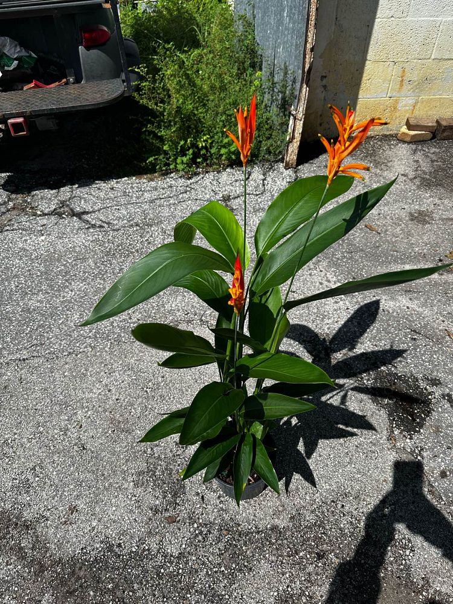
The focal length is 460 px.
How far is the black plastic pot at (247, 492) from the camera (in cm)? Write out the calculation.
Edges: (218, 485), (266, 486)
Actual span ≈ 22.8 cm
Span in pixels = √((266 − 218)² + (486 − 485)²) = 48 px
Depth = focal length × actual span / span in pixels = 460 × 22.8 / 48 = 218.5 cm
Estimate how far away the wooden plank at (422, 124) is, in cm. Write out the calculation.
Edges: (405, 123), (436, 126)
Actual span ≈ 33.2 cm
Span in pixels = √((436 − 405)² + (126 − 123)²) = 31 px
Depth = focal length × actual span / span in pixels = 460 × 33.2 / 31 = 492.6 cm
